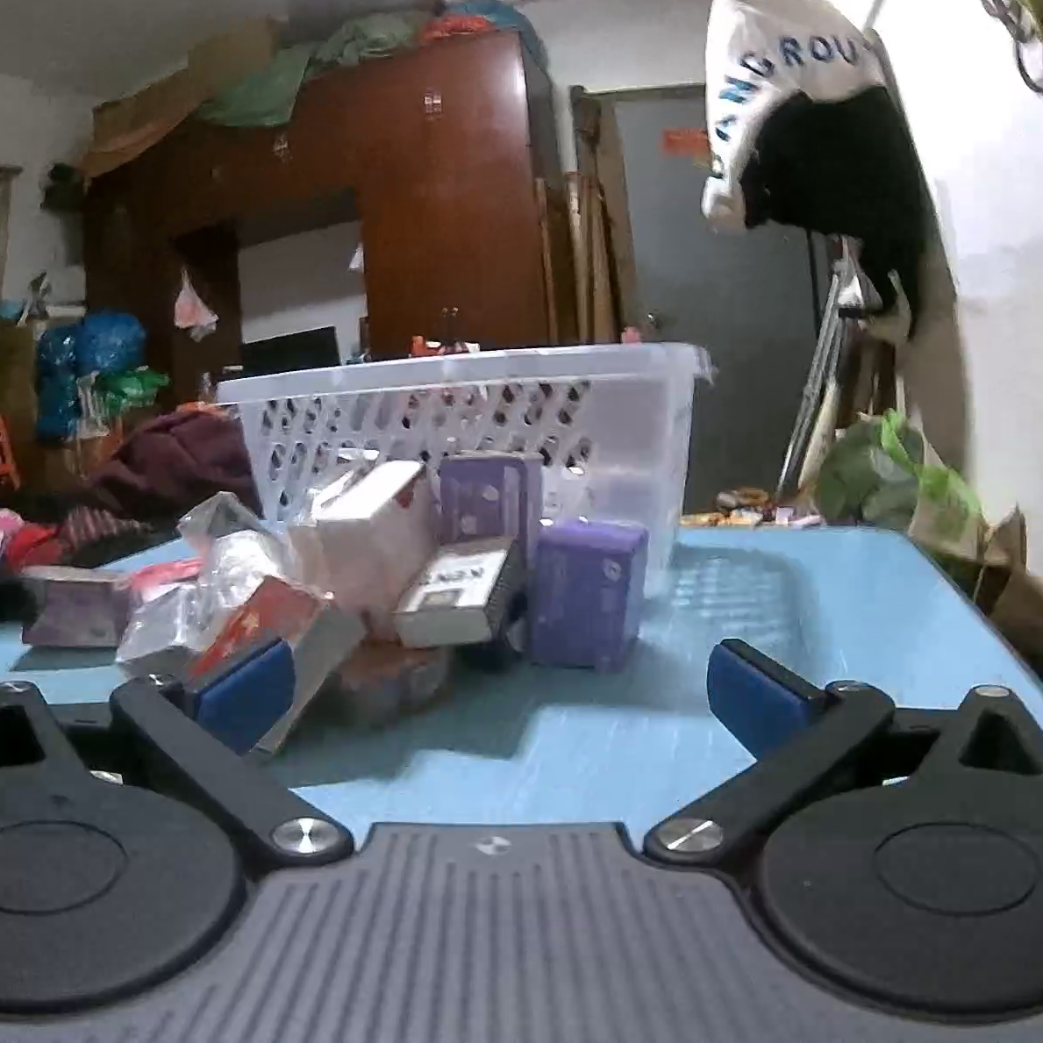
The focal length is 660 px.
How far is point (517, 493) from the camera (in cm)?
26.8
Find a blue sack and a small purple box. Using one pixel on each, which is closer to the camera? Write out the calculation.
Blue sack: pixel (108, 336), depth ≈ 282.4 cm
Small purple box: pixel (590, 566), depth ≈ 25.0 cm
Comparison: 25.0 < 282.4
Closer: small purple box
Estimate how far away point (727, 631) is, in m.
0.292
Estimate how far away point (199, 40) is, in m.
2.909
